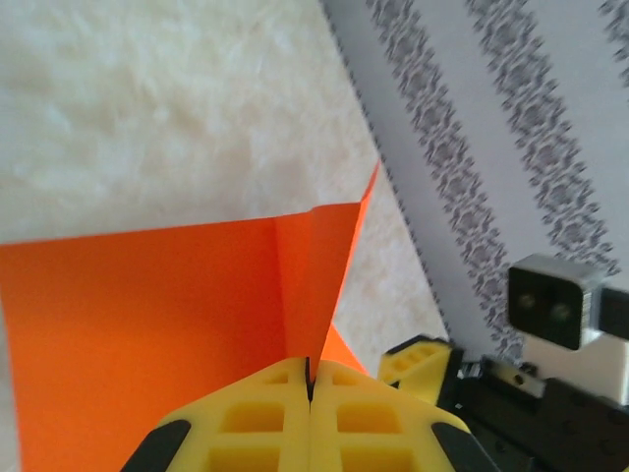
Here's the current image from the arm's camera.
**Question:** Give me the depth of the point at (595, 219). Answer in centimeters. Round it.
**Answer:** About 53 cm.

**Question:** Which has the lower depth value, the point at (114, 451) or the point at (120, 147)?
**Answer:** The point at (114, 451).

**Question:** When you look at this photo, can you tell me which of the two, the point at (567, 369) or the point at (361, 148), is positioned farther away from the camera that took it?
**Answer:** The point at (361, 148).

**Question:** need distance the point at (52, 373) to the point at (120, 147)
Answer in centimeters. Round it.
**Answer:** About 15 cm.

**Question:** Looking at this photo, what's the depth of the point at (52, 373) (centimeters)? Round it.
**Answer:** About 21 cm.

